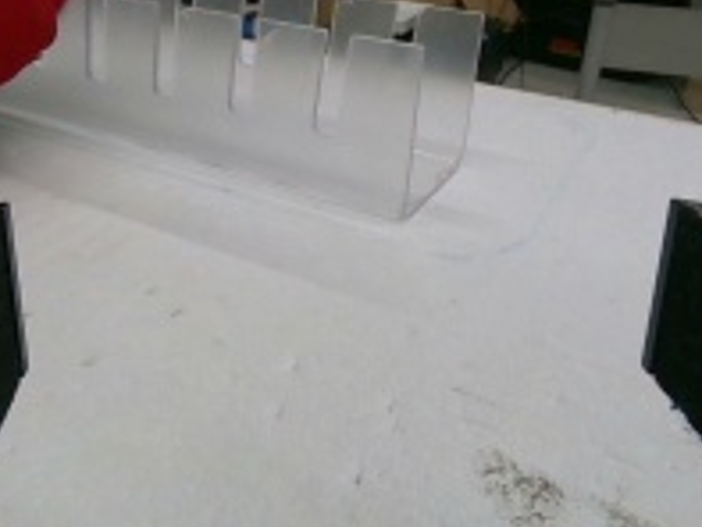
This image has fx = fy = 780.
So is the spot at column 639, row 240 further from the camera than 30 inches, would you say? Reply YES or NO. NO.
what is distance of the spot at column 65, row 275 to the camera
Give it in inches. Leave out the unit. 9.5
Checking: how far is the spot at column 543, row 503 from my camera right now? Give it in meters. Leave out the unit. 0.180
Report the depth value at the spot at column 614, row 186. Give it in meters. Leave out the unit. 0.338
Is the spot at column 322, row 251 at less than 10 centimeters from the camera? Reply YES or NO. NO.
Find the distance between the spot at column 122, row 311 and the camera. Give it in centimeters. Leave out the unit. 22.9
